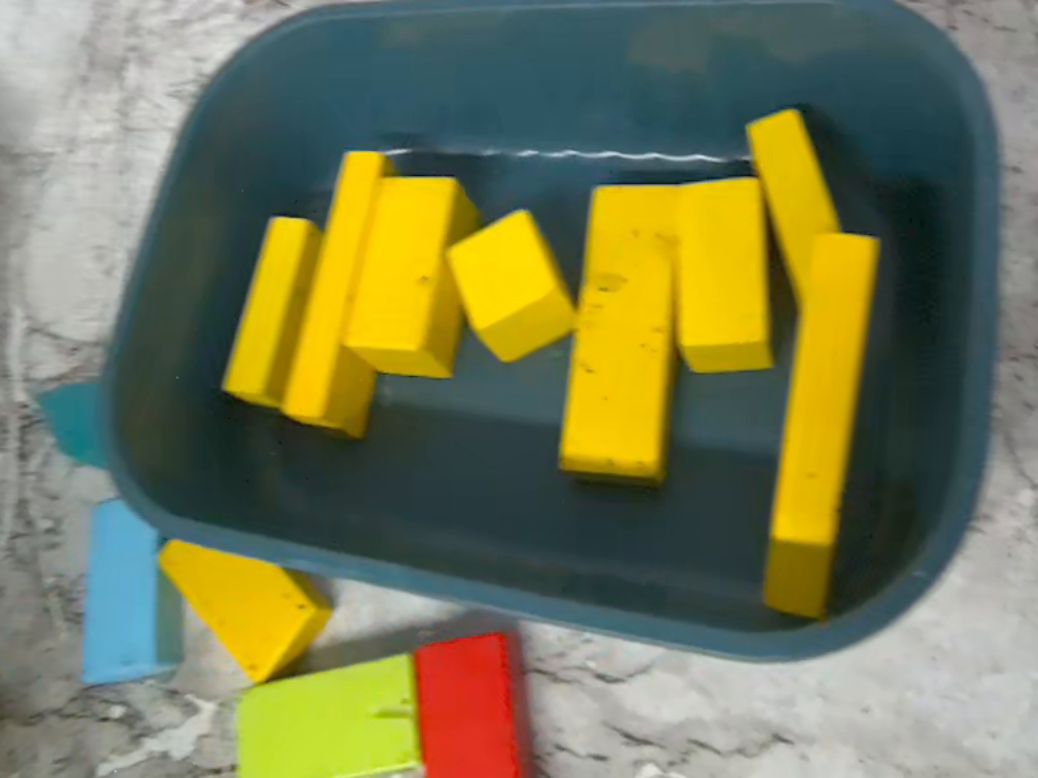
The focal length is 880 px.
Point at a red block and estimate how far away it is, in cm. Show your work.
Pixel: (471, 668)
Edge pixels: (424, 764), (526, 755)
Size in pixels = √((526 - 424)² + (764 - 755)²) = 102 px
True size ≈ 3.0 cm
Depth = focal length · true size / size in pixels = 880 · 3.0 / 102 = 25.9 cm
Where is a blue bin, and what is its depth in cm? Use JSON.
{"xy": [532, 93], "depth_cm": 29.3}
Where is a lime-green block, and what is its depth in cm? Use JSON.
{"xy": [331, 723], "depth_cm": 26.5}
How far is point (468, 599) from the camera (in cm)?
21.1
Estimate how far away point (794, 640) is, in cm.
18.7
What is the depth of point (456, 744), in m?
0.253
